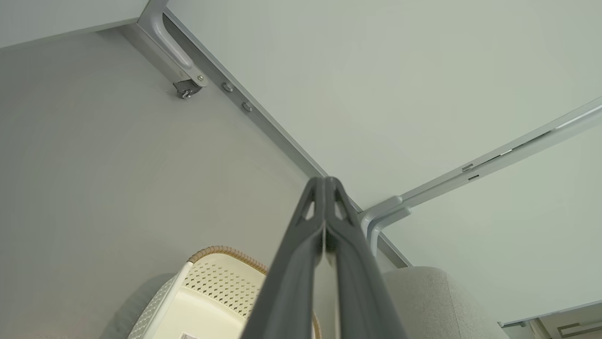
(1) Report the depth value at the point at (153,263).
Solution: 50.6 centimeters
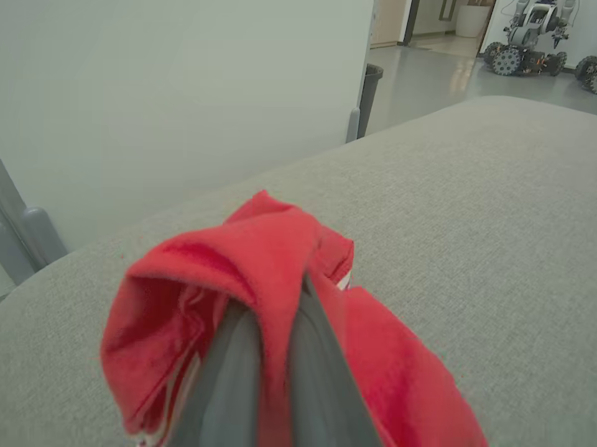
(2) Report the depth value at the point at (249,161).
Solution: 82.9 centimeters
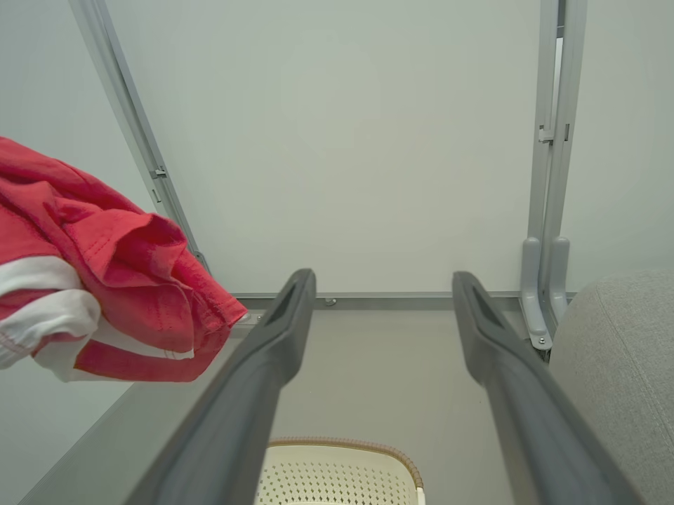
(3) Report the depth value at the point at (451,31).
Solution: 66.2 centimeters
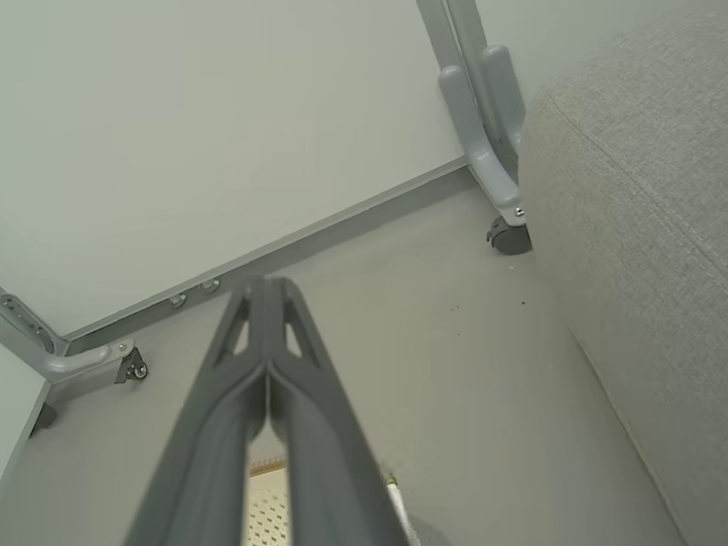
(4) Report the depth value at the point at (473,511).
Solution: 58.2 centimeters
